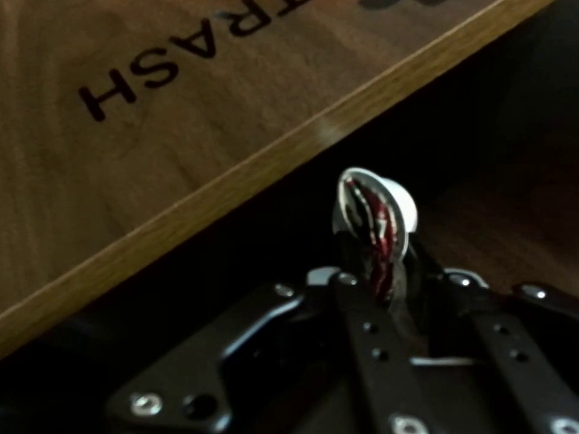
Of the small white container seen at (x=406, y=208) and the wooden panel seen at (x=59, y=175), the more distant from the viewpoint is the small white container.
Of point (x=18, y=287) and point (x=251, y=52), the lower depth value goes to point (x=18, y=287).
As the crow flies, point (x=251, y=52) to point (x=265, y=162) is 3.9 cm.
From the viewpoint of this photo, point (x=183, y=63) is 14.5 cm away.
